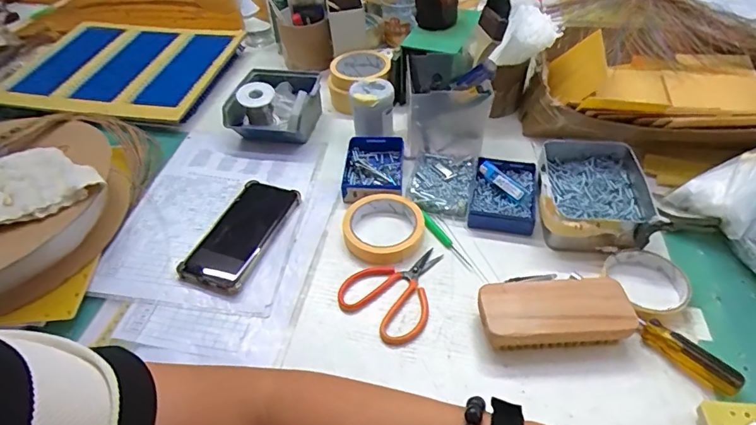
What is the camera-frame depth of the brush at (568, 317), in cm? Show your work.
Opposite edges: (480, 318), (634, 308)
True size parallel to the image plane ≈ 15.0 cm
Apparent size = √((634 − 480)² + (318 − 308)²) = 154 px
Focal length ≈ 480 px
Depth = focal length × true size ÷ apparent size = 480 × 15.0 ÷ 154 = 46.8 cm
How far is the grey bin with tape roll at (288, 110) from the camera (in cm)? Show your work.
Opposite edges: (222, 106), (322, 106)
True size parallel to the image plane ≈ 15.2 cm
Apparent size = 322 − 222 = 100 px
Depth = focal length × true size ÷ apparent size = 480 × 15.2 ÷ 100 = 73.0 cm
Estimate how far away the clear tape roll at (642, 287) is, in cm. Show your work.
Opposite edges: (621, 250), (678, 313)
True size parallel to the image plane ≈ 8.8 cm
Apparent size = √((678 − 621)² + (313 − 250)²) = 85 px
Depth = focal length × true size ÷ apparent size = 480 × 8.8 ÷ 85 = 49.7 cm
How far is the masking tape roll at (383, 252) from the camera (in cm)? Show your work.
Opposite edges: (341, 228), (425, 228)
True size parallel to the image plane ≈ 10.0 cm
Apparent size = 425 − 341 = 84 px
Depth = focal length × true size ÷ apparent size = 480 × 10.0 ÷ 84 = 57.1 cm
